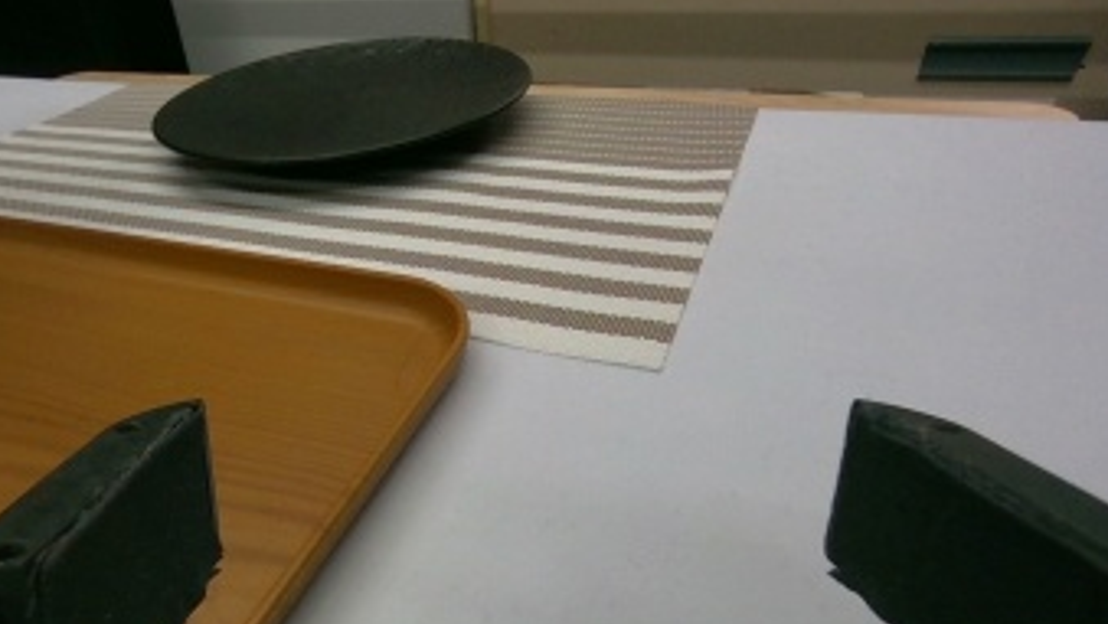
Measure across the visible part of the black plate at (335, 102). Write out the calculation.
Physical size ≈ 20.3 cm
Edge pixels: (154, 133), (528, 71)
Size in the image = sqrt((528 - 154)^2 + (133 - 71)^2) = 379 px
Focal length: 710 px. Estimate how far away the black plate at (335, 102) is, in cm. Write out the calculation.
Distance = focal length * physical size / size in the image = 710 * 20.3 / 379 = 38.0 cm
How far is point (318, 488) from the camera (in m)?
0.181
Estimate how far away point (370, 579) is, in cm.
16.2
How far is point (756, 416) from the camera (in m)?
0.192
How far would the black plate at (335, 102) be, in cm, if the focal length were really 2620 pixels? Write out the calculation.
Distance = focal length * physical size / size in the image = 2620 * 20.3 / 379 = 140.3 cm
